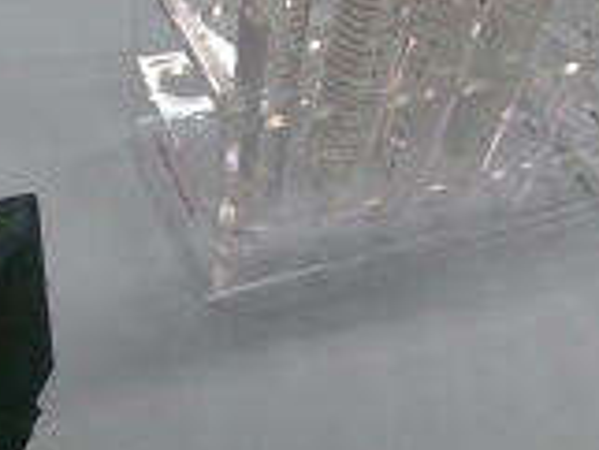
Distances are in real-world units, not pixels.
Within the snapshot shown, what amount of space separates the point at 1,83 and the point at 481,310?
0.615ft

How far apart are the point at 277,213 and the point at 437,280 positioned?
0.204 feet

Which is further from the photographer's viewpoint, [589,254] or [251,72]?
[589,254]

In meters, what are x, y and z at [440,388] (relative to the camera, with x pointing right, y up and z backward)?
(0.040, -0.046, -0.230)

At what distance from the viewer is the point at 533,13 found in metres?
0.214

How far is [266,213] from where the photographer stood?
226 mm

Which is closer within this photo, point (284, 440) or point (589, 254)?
point (284, 440)

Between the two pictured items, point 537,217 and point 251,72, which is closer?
point 251,72

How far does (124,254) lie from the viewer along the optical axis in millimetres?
247

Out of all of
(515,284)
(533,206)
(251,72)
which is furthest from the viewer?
(533,206)

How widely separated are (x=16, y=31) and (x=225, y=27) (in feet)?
0.461

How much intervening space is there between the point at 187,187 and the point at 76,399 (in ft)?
0.219

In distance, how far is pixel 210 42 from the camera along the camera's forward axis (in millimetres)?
207

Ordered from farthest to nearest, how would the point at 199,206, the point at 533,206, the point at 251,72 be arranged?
the point at 533,206 → the point at 199,206 → the point at 251,72

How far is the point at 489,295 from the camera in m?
0.257

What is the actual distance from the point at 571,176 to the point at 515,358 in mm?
86

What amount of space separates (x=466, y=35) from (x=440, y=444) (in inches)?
4.30

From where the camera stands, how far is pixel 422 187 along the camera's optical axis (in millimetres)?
252

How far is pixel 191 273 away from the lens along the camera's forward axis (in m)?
0.245

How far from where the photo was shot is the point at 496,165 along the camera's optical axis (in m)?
0.259

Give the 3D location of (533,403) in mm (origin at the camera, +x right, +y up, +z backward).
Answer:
(67, -51, -232)

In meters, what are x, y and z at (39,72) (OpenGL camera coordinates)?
(-0.098, 0.057, -0.301)

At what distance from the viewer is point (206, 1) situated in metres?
0.221
